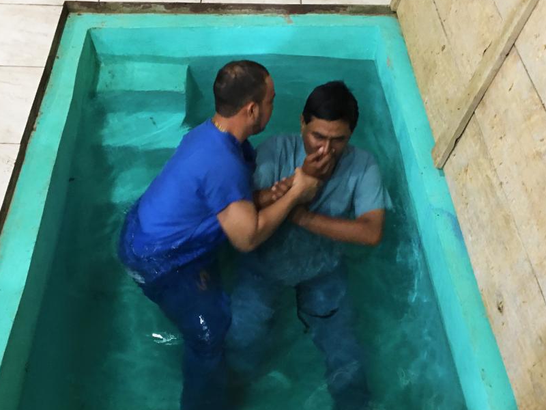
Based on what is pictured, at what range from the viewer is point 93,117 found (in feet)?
8.96

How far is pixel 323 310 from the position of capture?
2.06 meters

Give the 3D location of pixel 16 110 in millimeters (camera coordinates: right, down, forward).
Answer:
(-1087, -400, 2323)

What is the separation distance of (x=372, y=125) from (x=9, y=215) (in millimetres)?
1817

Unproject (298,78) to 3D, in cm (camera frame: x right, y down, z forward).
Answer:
(14, -70, 301)

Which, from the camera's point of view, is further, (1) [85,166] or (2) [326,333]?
(1) [85,166]

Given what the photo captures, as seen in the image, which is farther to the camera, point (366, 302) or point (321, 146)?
point (366, 302)

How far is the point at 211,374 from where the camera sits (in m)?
1.89

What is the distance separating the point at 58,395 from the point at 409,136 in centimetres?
174

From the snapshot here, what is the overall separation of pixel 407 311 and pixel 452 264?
13.9 inches

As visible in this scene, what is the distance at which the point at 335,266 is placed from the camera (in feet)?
6.92

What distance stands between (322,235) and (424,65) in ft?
3.38

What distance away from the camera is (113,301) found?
2222 mm

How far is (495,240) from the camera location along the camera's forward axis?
1.79 m

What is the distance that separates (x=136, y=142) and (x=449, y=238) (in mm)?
1583

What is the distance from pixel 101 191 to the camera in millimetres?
2540

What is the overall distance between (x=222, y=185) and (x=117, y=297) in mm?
831

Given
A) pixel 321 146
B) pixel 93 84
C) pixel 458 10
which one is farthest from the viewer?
pixel 93 84

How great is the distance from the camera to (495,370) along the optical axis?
1.70 m

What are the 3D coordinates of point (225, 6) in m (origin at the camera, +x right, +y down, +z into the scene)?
(-0.25, -1.06, 2.92)

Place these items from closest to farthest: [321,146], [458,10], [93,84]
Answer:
[321,146]
[458,10]
[93,84]

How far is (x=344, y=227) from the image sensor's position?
1.96 m
